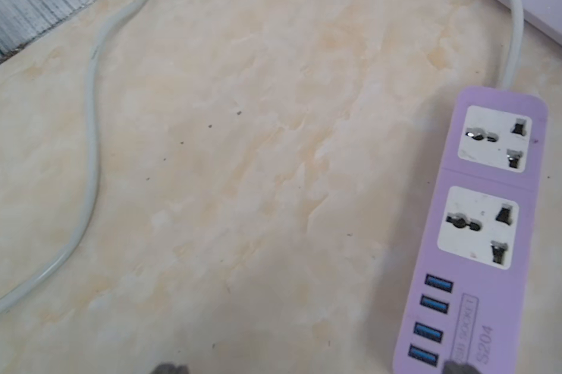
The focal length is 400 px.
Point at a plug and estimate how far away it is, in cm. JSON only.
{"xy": [496, 131], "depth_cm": 20.6}
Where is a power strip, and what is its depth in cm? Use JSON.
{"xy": [468, 284], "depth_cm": 17.5}
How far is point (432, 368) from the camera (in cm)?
16.4
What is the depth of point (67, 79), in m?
0.32
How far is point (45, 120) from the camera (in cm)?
30.5
